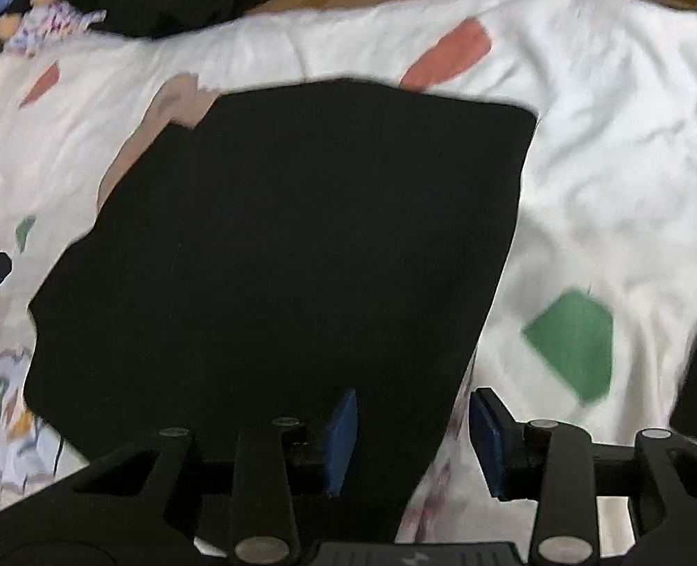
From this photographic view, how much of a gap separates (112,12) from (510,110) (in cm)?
59.9

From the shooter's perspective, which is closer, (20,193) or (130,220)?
(130,220)

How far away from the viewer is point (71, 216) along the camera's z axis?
47.5cm

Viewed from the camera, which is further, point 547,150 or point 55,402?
point 55,402

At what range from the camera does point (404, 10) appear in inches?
14.86

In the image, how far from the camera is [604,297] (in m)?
0.21

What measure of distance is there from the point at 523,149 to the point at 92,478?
231 mm

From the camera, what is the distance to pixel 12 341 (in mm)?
439

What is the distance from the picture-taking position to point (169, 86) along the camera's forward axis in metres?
0.49

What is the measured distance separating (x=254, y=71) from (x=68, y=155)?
0.28 meters

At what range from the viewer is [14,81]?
2.082 feet

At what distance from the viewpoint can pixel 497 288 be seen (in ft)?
0.81

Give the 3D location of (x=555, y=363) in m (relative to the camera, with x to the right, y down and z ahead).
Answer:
(0.093, 0.037, 0.218)

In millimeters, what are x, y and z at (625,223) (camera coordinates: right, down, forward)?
(137, -30, 230)

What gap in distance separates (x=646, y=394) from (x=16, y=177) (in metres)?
0.71

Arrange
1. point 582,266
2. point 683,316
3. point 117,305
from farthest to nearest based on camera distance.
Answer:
point 117,305 → point 582,266 → point 683,316

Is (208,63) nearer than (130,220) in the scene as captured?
No

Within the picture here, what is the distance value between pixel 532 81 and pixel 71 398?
388 mm

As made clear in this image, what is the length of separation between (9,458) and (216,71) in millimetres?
407

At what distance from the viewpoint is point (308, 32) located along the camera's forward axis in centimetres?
41.5

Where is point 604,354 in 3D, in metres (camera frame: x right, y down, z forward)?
(0.112, 0.032, 0.206)

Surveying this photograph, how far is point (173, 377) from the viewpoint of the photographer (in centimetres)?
29.2

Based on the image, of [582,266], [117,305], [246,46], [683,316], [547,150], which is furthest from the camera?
[246,46]
